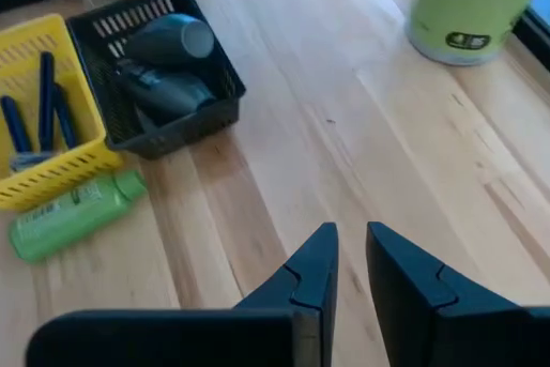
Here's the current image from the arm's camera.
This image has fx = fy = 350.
1. The green bottle at 63,220 sits toward which compass direction, east or west, if this photo was taken with the camera level and looking south?
east
2. After spinning the image half a turn, is the black basket at 101,29 on the left-hand side?
no
3. If I poke the black basket at 101,29 on its right side, will it slide toward the centre of the photo?
no
